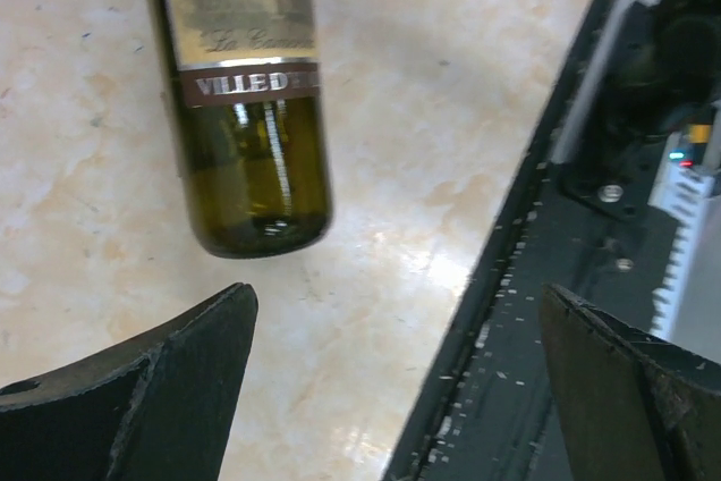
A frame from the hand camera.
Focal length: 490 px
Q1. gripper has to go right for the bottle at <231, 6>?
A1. No.

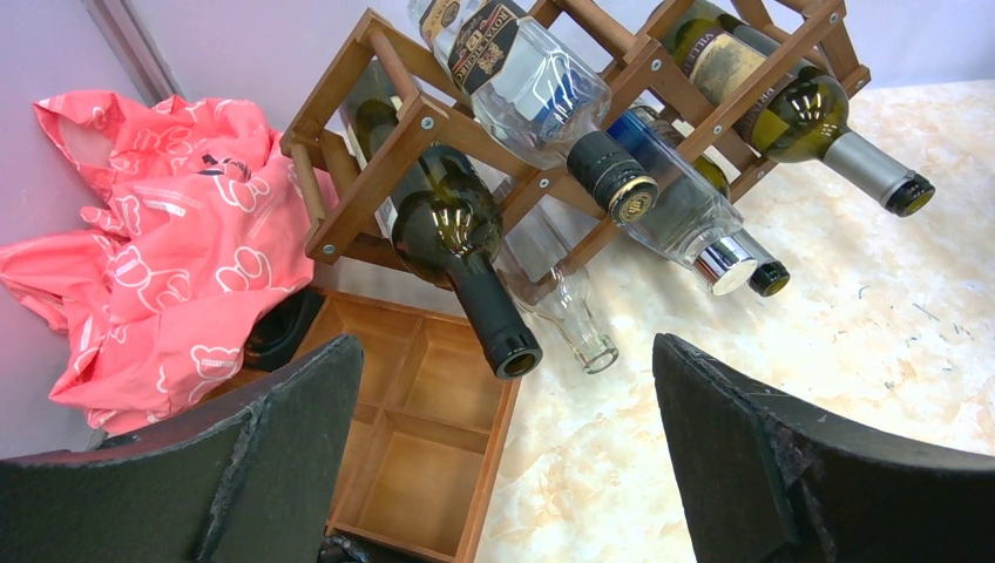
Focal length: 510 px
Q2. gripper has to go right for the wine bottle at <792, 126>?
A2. Yes.

